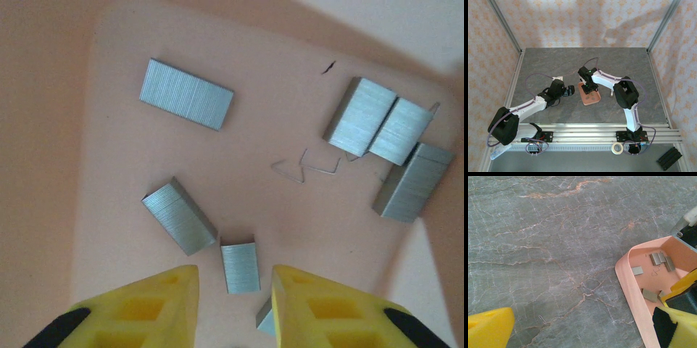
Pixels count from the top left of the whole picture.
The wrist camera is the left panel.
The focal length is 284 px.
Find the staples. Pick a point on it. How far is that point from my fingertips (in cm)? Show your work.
Where the fingertips would meet: at (235, 278), depth ≈ 9.3 cm
Staples: at (186, 94), depth ≈ 8.2 cm
Ahead = object depth − fingertip depth = 8.2 − 9.3 = -1.1 cm
Right of the fingertips ≈ -1.4 cm
Down from the fingertips ≈ -5.8 cm
Straight-line distance = √(ahead² + right² + down²) = √((-1.1)² + (-1.4)² + (-5.8)²) = 6.1 cm
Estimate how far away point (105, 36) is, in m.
0.083
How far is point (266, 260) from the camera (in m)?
0.109
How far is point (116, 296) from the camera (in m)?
0.069
